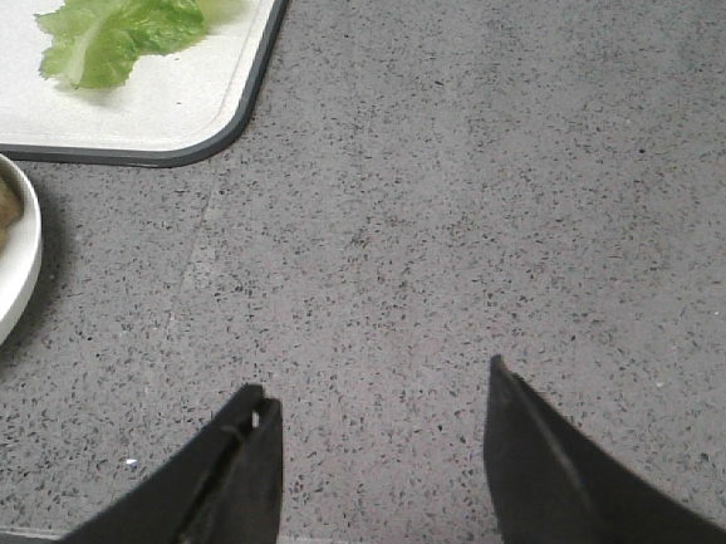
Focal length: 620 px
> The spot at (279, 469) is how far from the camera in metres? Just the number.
0.104
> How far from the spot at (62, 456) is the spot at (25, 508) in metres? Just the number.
0.022
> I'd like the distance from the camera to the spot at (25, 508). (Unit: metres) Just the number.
0.247
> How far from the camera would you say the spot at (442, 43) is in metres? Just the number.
0.406
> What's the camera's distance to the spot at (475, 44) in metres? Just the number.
0.404
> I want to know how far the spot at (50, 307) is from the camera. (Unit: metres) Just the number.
0.301
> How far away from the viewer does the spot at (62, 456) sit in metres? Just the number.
0.259
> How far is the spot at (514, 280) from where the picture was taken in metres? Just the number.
0.297
